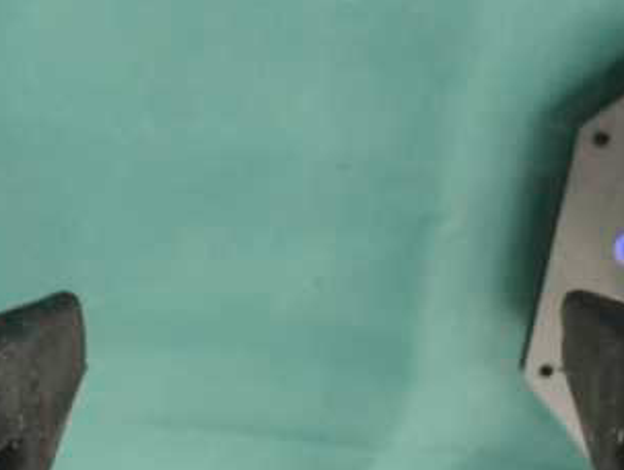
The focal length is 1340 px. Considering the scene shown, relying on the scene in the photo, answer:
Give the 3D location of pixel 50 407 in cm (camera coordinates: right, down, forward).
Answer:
(-3.0, 2.0, 15.2)

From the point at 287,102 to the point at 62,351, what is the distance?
0.840 ft

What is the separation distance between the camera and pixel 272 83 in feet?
1.33

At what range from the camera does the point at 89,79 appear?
40.3 cm

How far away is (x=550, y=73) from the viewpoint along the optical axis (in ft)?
1.32

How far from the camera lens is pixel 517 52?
401 mm

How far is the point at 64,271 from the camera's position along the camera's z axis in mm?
428

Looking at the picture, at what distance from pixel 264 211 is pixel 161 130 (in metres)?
0.04

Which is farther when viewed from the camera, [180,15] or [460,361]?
[460,361]

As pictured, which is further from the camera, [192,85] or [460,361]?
[460,361]

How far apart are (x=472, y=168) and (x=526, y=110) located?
0.080ft

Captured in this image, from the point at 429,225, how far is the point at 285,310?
55mm

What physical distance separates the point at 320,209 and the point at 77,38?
91 millimetres

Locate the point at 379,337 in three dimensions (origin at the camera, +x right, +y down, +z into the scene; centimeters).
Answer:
(2.2, 3.4, 44.1)

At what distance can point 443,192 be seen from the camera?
420 millimetres

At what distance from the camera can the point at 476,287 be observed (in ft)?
1.42

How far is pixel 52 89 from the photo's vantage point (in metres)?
0.40

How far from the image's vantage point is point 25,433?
0.14 metres

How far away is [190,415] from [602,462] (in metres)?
0.32

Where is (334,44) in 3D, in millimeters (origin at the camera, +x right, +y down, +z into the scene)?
(7, -57, 400)

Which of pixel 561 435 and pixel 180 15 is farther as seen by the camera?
pixel 561 435
